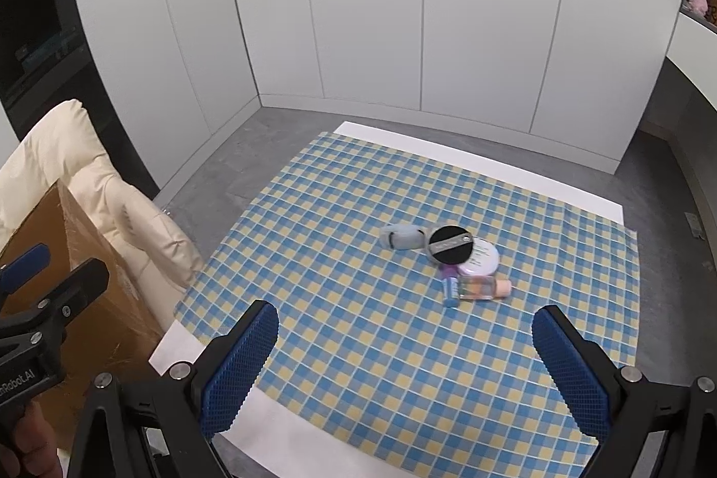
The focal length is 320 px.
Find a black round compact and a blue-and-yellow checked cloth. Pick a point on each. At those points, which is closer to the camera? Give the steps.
Black round compact: pixel (448, 245), depth ≈ 36.8 cm
Blue-and-yellow checked cloth: pixel (448, 395), depth ≈ 28.4 cm
Depths: 28.4 < 36.8
Closer to the camera: blue-and-yellow checked cloth
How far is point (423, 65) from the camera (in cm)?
112.4
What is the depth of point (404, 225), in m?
0.382
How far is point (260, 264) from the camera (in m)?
0.386
